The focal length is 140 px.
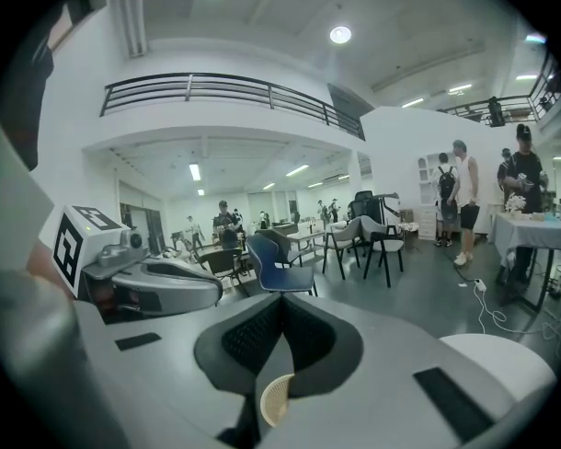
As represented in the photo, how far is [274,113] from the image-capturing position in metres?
2.141

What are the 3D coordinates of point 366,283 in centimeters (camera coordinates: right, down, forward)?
(108.0, 75.3, 151.1)

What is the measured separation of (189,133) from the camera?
5.842ft

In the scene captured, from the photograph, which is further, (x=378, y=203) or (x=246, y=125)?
(x=378, y=203)

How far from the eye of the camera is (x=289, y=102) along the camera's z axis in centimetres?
249.9

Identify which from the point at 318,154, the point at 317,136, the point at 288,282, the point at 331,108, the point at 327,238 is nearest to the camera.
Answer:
the point at 288,282

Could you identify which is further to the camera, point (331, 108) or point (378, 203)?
point (331, 108)

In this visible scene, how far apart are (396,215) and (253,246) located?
2.999 m

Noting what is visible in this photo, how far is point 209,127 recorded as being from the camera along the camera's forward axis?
1.743m

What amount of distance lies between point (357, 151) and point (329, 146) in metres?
1.052

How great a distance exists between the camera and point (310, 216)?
584.2 centimetres

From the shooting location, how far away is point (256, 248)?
3.933 ft

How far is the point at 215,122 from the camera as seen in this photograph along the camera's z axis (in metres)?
1.732

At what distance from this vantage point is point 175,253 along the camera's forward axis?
387.2 cm

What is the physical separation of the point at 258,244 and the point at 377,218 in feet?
7.922

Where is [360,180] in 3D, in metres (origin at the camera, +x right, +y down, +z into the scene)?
(2.198, -1.207, 3.431)

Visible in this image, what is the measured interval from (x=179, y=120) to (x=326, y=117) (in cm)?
339.8

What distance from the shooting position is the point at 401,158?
2.787 metres

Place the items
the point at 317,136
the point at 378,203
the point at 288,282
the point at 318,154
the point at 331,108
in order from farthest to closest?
1. the point at 318,154
2. the point at 331,108
3. the point at 317,136
4. the point at 378,203
5. the point at 288,282

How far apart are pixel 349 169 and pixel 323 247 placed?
7.753 ft

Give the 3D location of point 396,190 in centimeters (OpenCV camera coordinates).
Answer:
(319.3, -91.7, 308.8)

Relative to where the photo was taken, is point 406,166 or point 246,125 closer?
point 246,125

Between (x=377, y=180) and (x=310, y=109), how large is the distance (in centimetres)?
277.6
